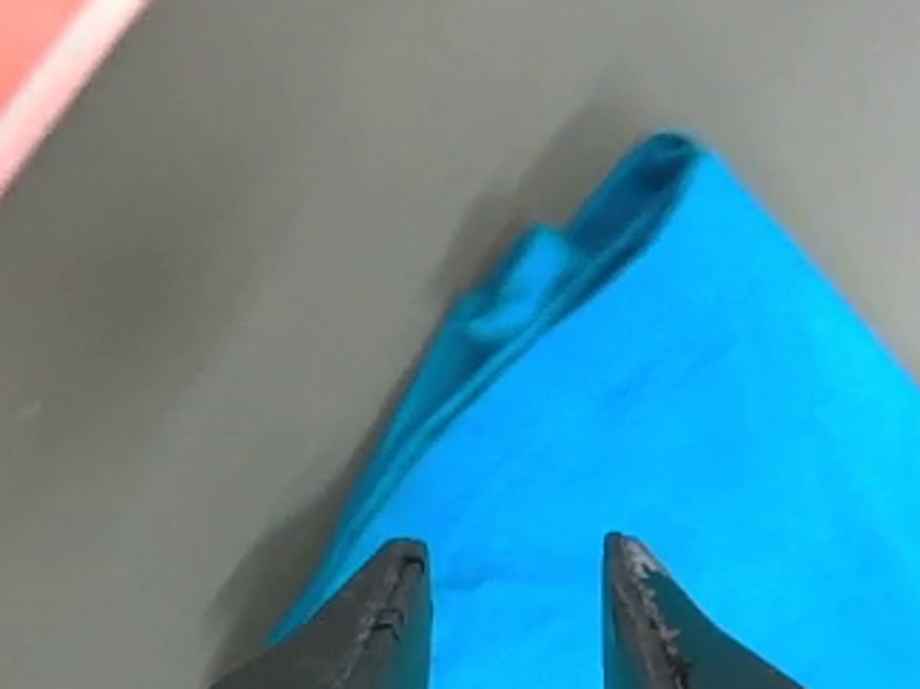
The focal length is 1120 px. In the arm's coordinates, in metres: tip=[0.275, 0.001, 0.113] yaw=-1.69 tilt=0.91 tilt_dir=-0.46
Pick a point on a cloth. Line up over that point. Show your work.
Cloth: pixel (773, 448)
Going straight down, the gripper lands at: (335, 498)
Error right in the image ≈ 0.106 m
Error up in the image ≈ 0.009 m
Image right, in the arm's axes = (cos(yaw), sin(yaw)) = (cos(-1.69), sin(-1.69)) = (-0.119, -0.993)
Image up, in the arm's axes = (-sin(yaw), cos(yaw)) = (0.993, -0.119)
Move = error right × image right + error up × image up = 0.106 × (-0.119, -0.993) + 0.009 × (0.993, -0.119) = (-0.004, -0.106) m
New position = tip + move = (0.275, 0.001) + (-0.004, -0.106) = (0.271, -0.105) m
Length of the move = √((-0.004)² + (-0.106)²) = 0.106 m
Lined up to begin with (within 0.02 m)? 0.106 ≥ 0.02, so no
